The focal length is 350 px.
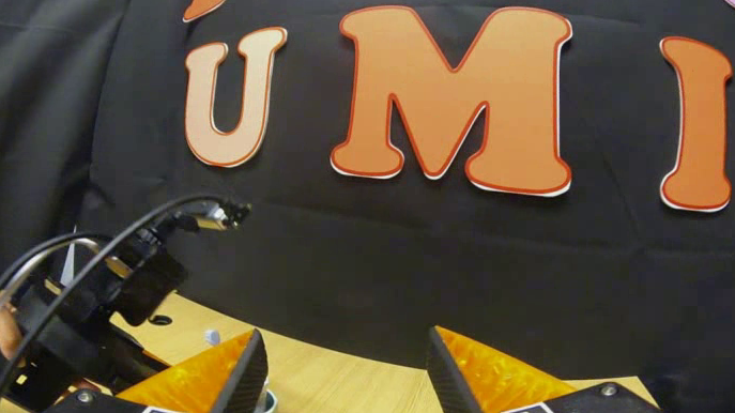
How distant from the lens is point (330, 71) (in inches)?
21.31

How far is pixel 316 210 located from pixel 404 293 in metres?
0.22

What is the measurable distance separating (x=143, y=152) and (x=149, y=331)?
0.45m

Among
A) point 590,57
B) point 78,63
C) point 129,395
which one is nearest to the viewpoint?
point 129,395

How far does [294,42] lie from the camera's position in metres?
0.56

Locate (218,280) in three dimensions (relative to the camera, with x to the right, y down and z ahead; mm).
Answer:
(-329, 194, 698)

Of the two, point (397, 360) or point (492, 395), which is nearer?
point (492, 395)

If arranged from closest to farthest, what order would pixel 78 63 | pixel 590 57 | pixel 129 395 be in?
pixel 129 395 → pixel 590 57 → pixel 78 63

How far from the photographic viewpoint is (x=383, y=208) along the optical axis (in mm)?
545

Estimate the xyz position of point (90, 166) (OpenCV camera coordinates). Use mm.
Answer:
(-668, -100, 622)

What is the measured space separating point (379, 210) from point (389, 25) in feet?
1.14

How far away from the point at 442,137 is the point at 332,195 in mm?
212

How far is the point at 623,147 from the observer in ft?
1.29

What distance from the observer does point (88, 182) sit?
2.045 feet

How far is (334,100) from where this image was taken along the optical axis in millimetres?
547

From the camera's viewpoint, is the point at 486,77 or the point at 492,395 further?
the point at 486,77

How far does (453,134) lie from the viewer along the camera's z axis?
0.48 m

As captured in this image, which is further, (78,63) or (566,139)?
(78,63)

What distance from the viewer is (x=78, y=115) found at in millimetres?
576

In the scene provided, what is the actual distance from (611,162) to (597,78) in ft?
0.46

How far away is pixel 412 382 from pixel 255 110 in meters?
0.63

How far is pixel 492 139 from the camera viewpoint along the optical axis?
46.3 cm

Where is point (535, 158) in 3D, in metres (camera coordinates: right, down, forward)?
(0.241, -0.073, 0.443)
